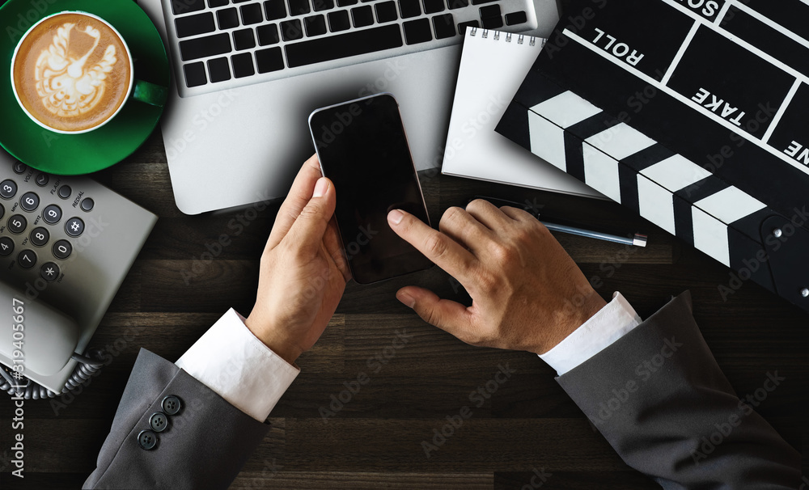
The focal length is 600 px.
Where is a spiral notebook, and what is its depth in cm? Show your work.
Location: (484, 111)
Edges: (475, 29), (514, 184)
Apparent span = sqrt((514 - 475)^2 + (184 - 29)^2) = 160 px
Actual span: about 12.6 cm
Distance from the camera = focal length * actual span / apparent span = 600 * 12.6 / 160 = 47.2 cm
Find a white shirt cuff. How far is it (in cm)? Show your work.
Location: (239, 366)
Edges: (200, 337), (279, 397)
Apparent span = sqrt((279 - 200)^2 + (397 - 337)^2) = 99 px
Actual span: about 7.5 cm
Distance from the camera = focal length * actual span / apparent span = 600 * 7.5 / 99 = 45.5 cm
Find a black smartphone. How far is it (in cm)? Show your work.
Location: (370, 183)
Edges: (353, 101), (388, 277)
Apparent span = sqrt((388 - 353)^2 + (277 - 101)^2) = 179 px
Actual span: about 13.8 cm
Distance from the camera = focal length * actual span / apparent span = 600 * 13.8 / 179 = 46.3 cm
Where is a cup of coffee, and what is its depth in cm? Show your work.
Location: (76, 73)
Edges: (11, 58), (165, 95)
Apparent span = sqrt((165 - 11)^2 + (95 - 58)^2) = 158 px
Actual span: about 11.6 cm
Distance from the camera = focal length * actual span / apparent span = 600 * 11.6 / 158 = 44.1 cm
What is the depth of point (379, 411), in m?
0.49
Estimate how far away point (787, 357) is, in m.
0.49
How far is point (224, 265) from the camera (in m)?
0.49
